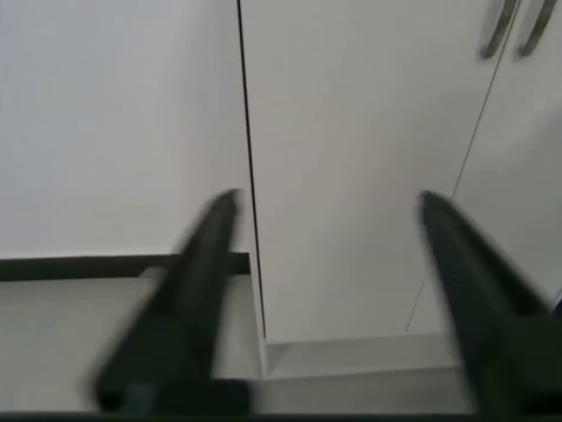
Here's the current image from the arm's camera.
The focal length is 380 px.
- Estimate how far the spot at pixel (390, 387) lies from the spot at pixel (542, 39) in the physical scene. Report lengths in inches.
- About 18.5 in.
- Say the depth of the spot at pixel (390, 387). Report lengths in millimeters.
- The spot at pixel (390, 387) sits about 545 mm away.
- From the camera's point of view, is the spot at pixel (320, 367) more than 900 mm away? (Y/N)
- N
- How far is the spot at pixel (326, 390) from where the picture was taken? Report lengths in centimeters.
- It's 54.2 cm away.
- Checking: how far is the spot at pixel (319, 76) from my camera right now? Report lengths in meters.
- About 0.309 m.
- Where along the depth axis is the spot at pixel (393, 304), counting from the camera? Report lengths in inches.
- Somewhere near 20.2 in.
